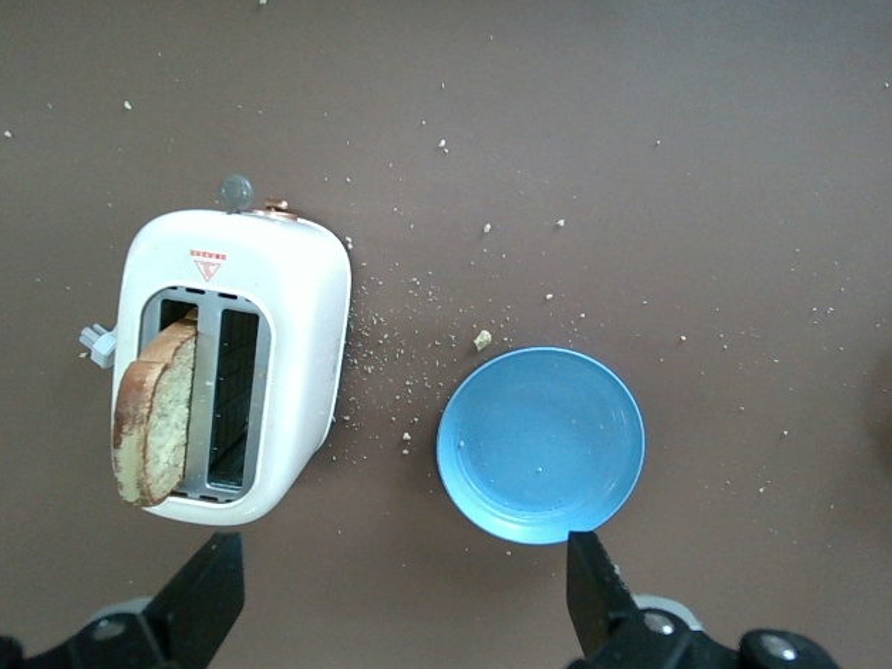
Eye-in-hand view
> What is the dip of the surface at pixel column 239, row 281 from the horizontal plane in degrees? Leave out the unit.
3
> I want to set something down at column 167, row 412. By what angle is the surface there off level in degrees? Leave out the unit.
86
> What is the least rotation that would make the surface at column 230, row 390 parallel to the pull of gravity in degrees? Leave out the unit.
5
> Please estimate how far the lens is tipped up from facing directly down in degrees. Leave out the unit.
10
